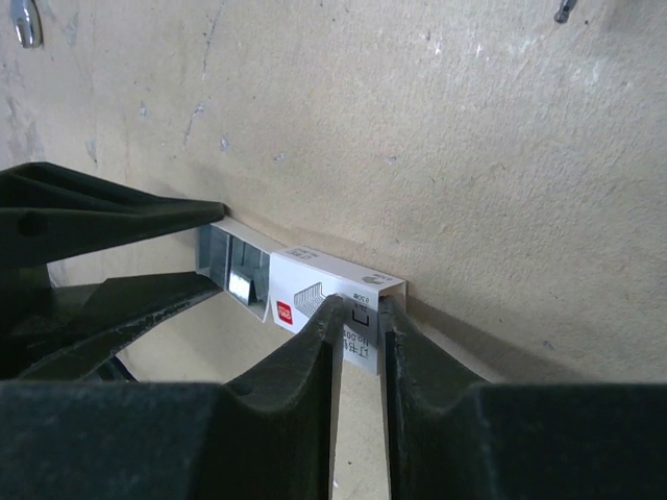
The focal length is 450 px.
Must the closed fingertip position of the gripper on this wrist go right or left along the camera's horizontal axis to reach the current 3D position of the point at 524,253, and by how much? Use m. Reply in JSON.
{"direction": "right", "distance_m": 0.043}

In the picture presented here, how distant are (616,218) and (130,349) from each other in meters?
0.353

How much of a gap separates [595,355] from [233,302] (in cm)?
16.8

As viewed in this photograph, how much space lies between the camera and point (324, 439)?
0.092 meters

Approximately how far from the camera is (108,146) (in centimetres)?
28.5

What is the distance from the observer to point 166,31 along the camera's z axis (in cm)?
21.0

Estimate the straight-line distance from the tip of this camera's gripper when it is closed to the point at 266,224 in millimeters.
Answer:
66

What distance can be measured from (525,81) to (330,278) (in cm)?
8.4

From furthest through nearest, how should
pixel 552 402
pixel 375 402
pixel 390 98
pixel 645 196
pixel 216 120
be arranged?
pixel 216 120 → pixel 375 402 → pixel 390 98 → pixel 645 196 → pixel 552 402

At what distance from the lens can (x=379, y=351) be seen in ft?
0.464

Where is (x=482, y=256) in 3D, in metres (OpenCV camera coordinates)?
(0.043, 0.002, 0.129)

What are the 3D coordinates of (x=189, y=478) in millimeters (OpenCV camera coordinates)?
(-10, 16, 32)

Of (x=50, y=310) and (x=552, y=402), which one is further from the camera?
(x=50, y=310)

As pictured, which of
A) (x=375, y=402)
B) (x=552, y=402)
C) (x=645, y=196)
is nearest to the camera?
(x=552, y=402)

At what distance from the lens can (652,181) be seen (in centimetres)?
9.4

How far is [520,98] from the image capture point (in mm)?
110

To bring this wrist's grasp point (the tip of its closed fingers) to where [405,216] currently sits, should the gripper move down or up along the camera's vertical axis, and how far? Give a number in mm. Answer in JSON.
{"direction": "up", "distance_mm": 28}

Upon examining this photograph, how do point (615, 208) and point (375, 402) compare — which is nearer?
point (615, 208)

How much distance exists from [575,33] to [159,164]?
0.208m

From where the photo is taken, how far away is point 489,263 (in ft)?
0.418

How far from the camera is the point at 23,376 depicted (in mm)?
151

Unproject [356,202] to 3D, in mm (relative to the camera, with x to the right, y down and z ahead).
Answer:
(8, -16, 157)

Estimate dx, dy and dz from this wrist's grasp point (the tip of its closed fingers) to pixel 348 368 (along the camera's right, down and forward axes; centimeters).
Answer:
(-0.3, 3.0, 3.4)

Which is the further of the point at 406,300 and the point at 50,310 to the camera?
the point at 50,310

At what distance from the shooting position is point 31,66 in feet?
1.111

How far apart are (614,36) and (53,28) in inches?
12.66

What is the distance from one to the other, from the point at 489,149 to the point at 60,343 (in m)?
0.158
